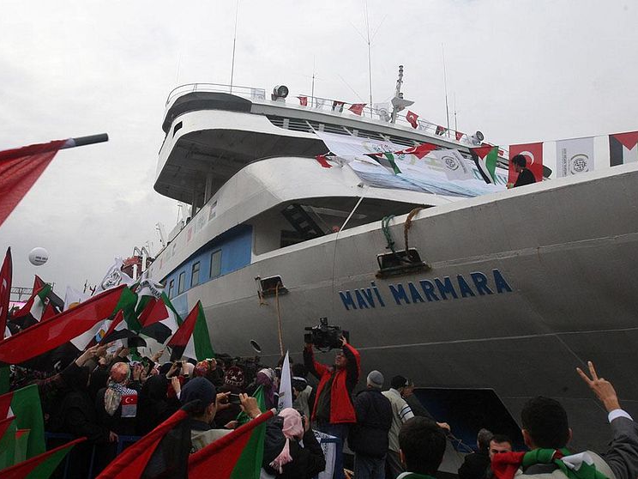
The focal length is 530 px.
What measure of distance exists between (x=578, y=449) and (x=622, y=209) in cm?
305

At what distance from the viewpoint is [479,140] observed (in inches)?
649

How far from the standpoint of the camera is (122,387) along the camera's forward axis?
191 inches

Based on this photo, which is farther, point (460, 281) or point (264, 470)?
point (460, 281)

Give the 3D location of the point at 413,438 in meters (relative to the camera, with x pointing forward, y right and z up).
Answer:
(2.45, 0.43, -0.91)

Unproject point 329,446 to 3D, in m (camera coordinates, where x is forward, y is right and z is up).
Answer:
(5.08, 0.10, -1.98)

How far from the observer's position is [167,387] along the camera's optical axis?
517 centimetres

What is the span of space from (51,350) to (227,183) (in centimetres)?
761

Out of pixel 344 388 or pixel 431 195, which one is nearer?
pixel 344 388

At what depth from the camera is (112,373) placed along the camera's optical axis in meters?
4.78

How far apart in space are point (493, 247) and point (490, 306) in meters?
0.74

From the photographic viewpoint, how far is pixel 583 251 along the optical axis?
5.67 metres

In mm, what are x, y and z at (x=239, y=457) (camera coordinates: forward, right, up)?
(2813, -421, -1152)

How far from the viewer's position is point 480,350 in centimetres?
692

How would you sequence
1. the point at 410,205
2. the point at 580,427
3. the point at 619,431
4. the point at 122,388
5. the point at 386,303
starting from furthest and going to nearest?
the point at 410,205
the point at 386,303
the point at 580,427
the point at 122,388
the point at 619,431

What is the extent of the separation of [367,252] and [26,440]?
4.80 m

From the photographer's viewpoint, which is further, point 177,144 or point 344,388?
point 177,144

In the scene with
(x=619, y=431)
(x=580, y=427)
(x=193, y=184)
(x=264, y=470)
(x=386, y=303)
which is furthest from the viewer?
(x=193, y=184)

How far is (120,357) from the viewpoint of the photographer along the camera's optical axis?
6103 mm

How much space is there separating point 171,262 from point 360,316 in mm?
9656

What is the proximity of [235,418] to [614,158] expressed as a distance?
518cm

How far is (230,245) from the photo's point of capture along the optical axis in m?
11.5

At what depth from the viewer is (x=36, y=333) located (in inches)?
166
